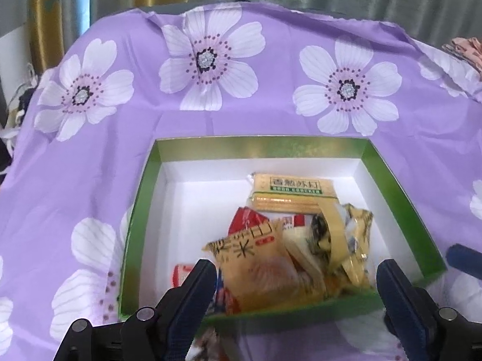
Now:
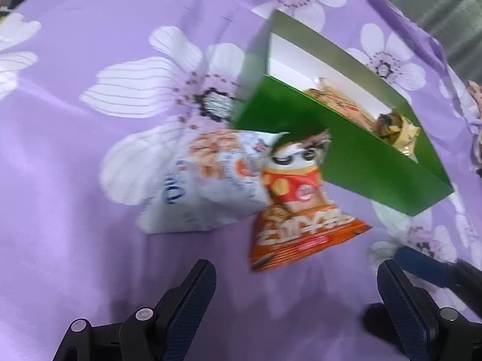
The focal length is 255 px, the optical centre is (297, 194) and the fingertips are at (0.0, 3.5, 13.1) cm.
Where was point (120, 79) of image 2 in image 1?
[66, 304]
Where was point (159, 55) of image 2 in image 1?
[80, 267]
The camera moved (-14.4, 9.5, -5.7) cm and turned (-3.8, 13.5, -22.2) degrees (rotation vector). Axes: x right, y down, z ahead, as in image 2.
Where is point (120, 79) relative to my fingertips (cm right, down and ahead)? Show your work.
Match in image 1: (66, 304)
Lens distortion: too large to triangulate
Depth by eye ≈ 15.5 cm
Right of the camera ≈ -14.5 cm
Down from the camera ≈ -9.4 cm
From the fingertips = (right, down, depth) - fingertips = (-14.5, -9.4, 15.5) - (0.0, 3.5, 13.1) = (-14.5, -12.9, 2.4) cm
Is that point where the fingertips would close? no
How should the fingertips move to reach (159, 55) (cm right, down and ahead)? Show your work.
Match in image 1: (80, 267)
Lens distortion: too large to triangulate
Depth by eye ≈ 18.6 cm
Right of the camera ≈ -12.9 cm
Down from the camera ≈ -13.0 cm
From the fingertips = (right, down, depth) - fingertips = (-12.9, -13.0, 18.6) - (0.0, 3.5, 13.1) = (-12.9, -16.5, 5.5) cm
Is that point where the fingertips would close? no
